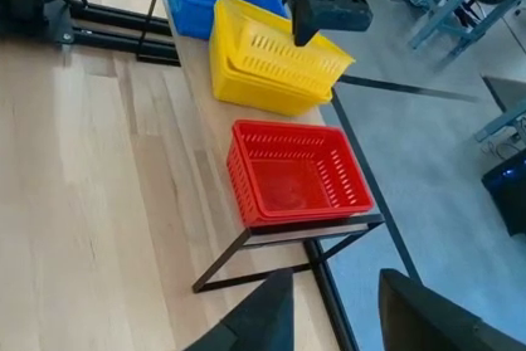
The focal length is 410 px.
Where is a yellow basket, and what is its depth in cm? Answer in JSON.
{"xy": [307, 67], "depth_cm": 50.7}
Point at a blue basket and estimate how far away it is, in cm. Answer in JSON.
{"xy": [190, 20], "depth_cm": 52.8}
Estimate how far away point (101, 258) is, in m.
0.502
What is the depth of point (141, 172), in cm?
58.6
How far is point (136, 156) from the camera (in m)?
0.593
